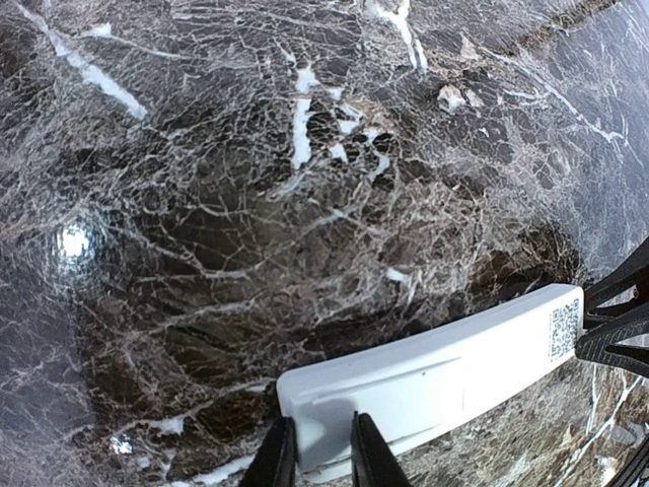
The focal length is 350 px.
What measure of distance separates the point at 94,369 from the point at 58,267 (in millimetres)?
34

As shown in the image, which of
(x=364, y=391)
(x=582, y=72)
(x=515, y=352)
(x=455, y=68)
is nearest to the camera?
(x=364, y=391)

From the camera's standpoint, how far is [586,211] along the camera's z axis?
17.1cm

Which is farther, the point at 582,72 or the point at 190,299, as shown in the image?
the point at 582,72

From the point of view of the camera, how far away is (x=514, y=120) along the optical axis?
15.0cm

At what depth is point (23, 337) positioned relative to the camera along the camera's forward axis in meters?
0.08

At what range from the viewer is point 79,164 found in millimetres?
91

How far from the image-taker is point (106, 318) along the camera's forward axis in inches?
3.67

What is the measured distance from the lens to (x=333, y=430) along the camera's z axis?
9.1cm

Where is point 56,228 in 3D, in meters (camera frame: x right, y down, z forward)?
(-0.082, -0.005, 0.089)

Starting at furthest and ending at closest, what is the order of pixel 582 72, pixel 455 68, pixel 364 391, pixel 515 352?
pixel 582 72 > pixel 455 68 > pixel 515 352 > pixel 364 391

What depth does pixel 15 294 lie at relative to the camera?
0.08 meters

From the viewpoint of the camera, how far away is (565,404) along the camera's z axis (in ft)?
0.53

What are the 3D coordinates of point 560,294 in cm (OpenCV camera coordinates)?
(11.0, 2.2, 13.0)

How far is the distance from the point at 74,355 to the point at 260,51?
0.12 metres

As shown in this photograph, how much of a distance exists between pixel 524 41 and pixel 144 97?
208mm

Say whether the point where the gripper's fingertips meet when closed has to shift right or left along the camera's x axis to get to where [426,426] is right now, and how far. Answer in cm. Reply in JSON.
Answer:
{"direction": "right", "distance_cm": 3.5}

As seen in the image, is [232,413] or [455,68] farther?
[455,68]

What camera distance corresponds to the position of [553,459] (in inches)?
6.38

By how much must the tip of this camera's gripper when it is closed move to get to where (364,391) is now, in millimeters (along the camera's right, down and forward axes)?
(12, -12, 2)

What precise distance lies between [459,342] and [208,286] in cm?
8.4

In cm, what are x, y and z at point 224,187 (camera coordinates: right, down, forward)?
(-2.9, -1.8, 10.6)

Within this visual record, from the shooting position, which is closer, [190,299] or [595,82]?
[190,299]

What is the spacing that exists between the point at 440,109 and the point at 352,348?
0.10 meters

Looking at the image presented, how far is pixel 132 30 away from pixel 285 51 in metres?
0.06

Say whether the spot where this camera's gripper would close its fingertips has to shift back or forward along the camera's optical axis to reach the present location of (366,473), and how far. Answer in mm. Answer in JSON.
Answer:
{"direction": "back", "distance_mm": 27}

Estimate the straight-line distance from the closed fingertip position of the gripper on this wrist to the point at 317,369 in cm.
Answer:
1.9
